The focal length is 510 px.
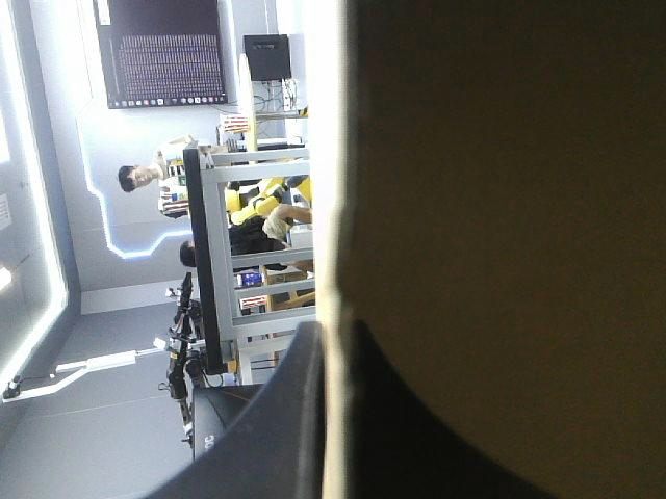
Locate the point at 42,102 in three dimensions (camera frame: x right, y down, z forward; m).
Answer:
(-2.833, -1.203, 5.139)

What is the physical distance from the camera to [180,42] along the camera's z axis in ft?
17.650

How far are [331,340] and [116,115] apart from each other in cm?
584.6

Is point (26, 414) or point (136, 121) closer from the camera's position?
point (26, 414)

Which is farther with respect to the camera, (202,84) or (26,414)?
(202,84)

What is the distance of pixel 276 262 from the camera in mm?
2622

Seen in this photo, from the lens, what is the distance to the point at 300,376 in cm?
9.1

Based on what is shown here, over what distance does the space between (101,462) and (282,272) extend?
193.4 centimetres

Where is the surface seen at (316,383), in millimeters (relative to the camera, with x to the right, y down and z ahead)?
(-2, 28, 89)

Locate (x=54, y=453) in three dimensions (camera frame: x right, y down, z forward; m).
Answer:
(-2.046, 1.721, 3.880)

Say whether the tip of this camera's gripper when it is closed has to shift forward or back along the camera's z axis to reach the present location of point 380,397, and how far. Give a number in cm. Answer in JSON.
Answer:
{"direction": "back", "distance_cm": 3.7}

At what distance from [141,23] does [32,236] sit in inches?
92.42

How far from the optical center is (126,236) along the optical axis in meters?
5.685

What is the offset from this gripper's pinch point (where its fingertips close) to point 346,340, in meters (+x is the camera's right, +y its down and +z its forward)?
(0.002, -0.008, -0.015)

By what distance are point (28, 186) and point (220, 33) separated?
2.411 m

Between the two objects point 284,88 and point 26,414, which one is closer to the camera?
point 26,414

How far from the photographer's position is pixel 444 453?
0.221 feet

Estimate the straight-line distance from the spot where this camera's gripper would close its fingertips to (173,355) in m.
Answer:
2.029

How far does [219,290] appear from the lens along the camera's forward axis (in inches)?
70.97

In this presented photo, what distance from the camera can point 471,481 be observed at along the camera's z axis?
60 mm

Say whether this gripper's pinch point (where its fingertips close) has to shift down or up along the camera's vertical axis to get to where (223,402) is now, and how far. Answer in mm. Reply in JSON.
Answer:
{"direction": "down", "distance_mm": 582}

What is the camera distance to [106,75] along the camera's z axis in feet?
17.375

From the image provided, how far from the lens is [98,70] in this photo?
5256 mm

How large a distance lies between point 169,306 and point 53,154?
6.393ft

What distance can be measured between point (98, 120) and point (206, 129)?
3.549 ft
